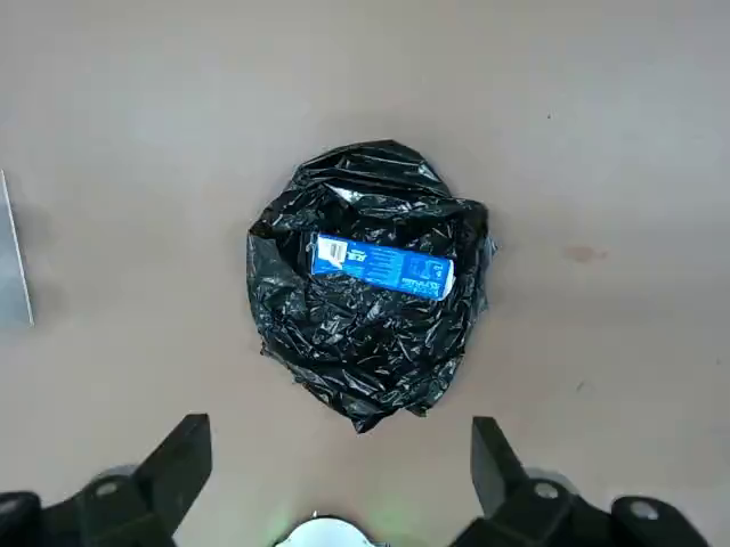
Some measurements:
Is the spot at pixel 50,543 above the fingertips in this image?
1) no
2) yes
1
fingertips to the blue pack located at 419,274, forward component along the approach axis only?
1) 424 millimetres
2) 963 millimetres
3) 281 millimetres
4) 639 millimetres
1
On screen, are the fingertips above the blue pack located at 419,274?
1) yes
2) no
2
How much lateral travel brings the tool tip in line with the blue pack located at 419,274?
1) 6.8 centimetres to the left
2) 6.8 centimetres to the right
2
